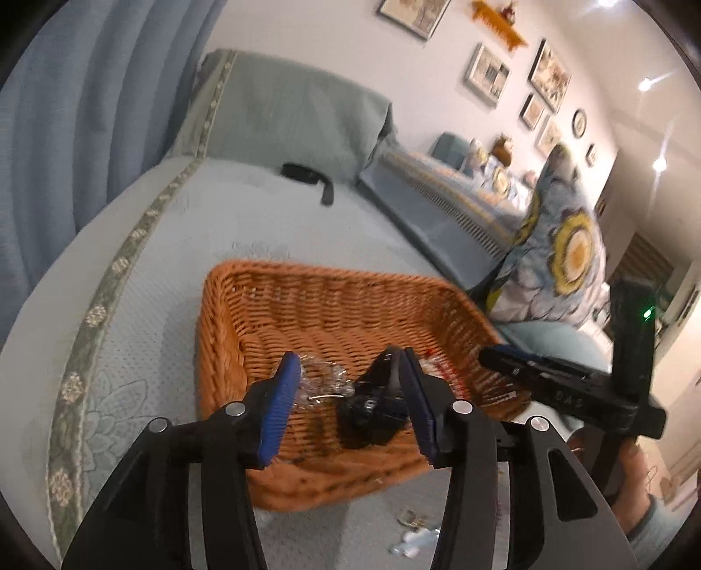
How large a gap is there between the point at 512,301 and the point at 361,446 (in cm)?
41.8

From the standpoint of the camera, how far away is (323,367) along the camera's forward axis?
0.214 m

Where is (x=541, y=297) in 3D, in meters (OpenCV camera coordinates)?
(0.369, 0.014, 0.425)

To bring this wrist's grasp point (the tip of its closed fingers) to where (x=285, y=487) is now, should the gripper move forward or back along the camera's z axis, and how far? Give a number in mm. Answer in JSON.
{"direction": "back", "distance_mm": 32}

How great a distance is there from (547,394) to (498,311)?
0.371 metres

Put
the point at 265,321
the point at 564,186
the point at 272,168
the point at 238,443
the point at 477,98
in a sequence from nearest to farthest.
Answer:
the point at 238,443, the point at 265,321, the point at 564,186, the point at 272,168, the point at 477,98

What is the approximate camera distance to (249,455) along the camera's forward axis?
60 millimetres

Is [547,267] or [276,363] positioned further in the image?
[547,267]

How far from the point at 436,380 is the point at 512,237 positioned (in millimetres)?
545

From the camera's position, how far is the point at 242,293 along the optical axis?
0.221 meters

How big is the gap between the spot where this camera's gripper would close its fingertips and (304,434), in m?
0.088

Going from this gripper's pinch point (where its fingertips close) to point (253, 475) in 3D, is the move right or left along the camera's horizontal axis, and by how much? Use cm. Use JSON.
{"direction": "left", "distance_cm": 4.5}

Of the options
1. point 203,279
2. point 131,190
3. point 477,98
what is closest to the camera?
point 203,279

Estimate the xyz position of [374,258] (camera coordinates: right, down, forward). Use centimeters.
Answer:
(4.5, -5.9, 49.5)

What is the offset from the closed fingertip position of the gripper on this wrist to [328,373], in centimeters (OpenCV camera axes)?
(-1.7, 3.2, 7.8)

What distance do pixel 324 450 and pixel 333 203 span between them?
64.8 centimetres

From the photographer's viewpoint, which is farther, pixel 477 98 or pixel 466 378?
pixel 477 98

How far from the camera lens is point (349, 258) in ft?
1.488

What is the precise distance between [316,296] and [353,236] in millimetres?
320

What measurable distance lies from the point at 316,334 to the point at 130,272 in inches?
9.10

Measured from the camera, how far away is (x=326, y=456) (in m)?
0.164

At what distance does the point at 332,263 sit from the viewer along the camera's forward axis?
416 millimetres

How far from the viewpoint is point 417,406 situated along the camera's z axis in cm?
8.5

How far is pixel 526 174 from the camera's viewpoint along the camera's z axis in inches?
61.87

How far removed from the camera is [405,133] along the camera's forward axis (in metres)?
1.198

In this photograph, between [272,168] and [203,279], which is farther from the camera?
[272,168]

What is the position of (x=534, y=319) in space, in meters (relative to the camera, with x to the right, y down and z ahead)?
(0.375, 0.060, 0.453)
